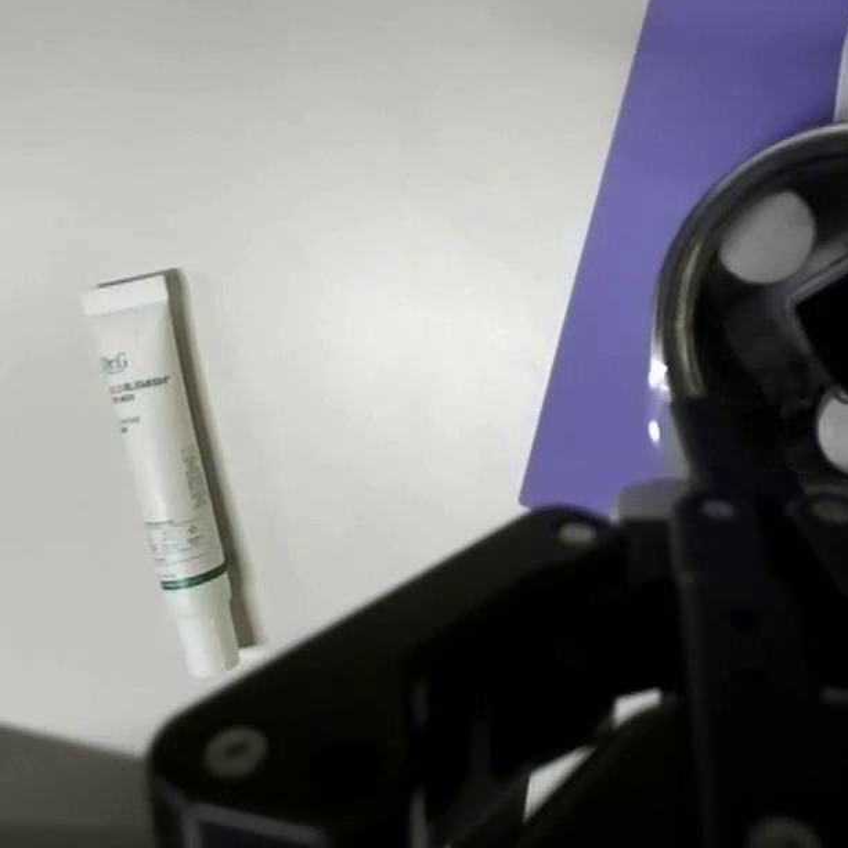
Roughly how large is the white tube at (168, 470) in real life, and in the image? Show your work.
Physical size ≈ 14.3 cm
Edges: (121, 282), (219, 671)
Apparent size = √((219 − 121)² + (671 − 282)²) = 401 px
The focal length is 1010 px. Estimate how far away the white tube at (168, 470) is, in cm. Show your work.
Depth = focal length × physical size ÷ apparent size = 1010 × 14.3 ÷ 401 = 36.0 cm
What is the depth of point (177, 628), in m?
0.364
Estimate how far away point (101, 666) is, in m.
0.398
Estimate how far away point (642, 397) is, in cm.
32.5
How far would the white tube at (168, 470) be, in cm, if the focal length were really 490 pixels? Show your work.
Depth = focal length × physical size ÷ apparent size = 490 × 14.3 ÷ 401 = 17.5 cm
